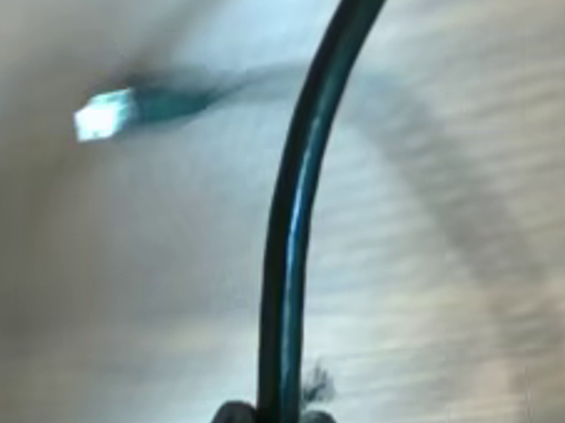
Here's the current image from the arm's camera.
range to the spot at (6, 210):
279 millimetres
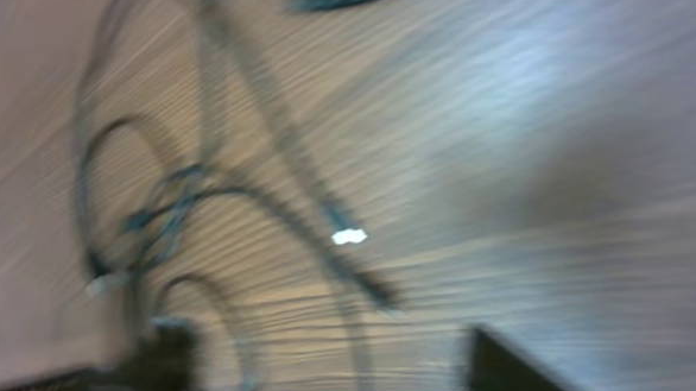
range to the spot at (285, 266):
281 millimetres
